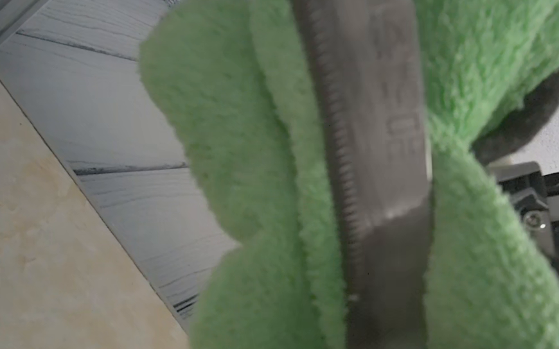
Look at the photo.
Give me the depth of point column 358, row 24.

55 mm.

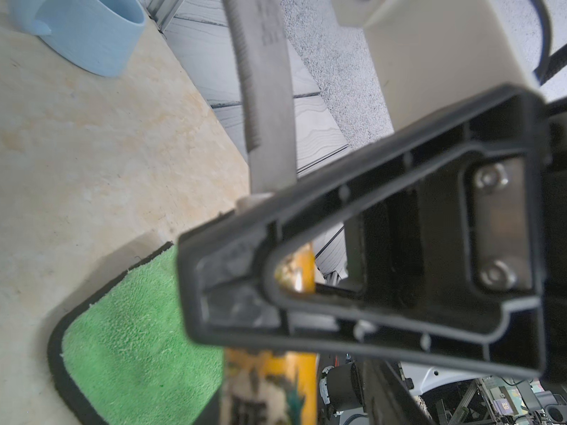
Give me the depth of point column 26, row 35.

299 mm.

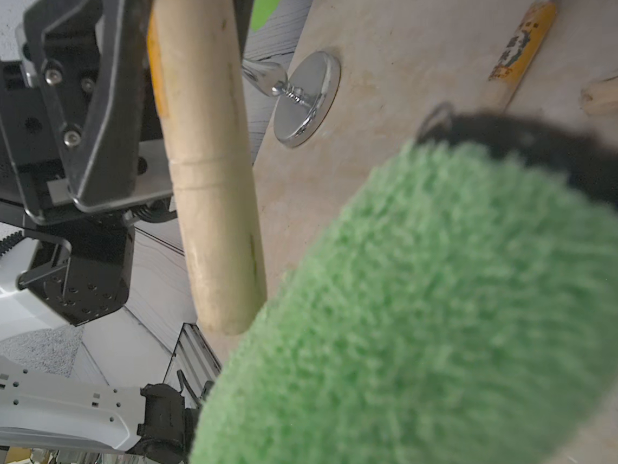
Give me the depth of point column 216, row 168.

91 mm.

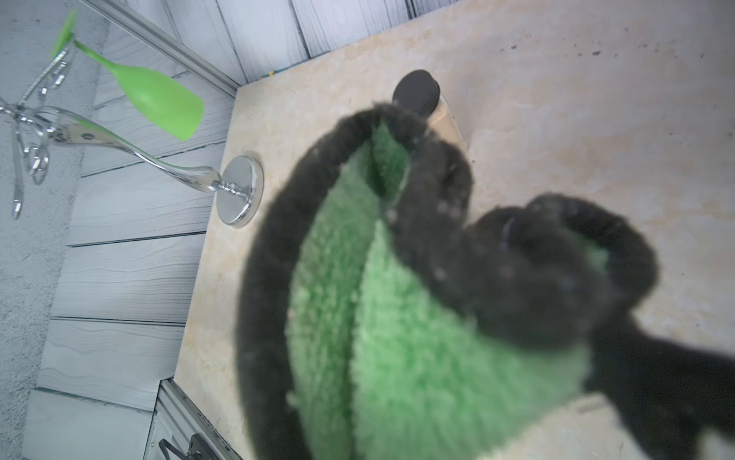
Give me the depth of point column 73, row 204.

478 mm.

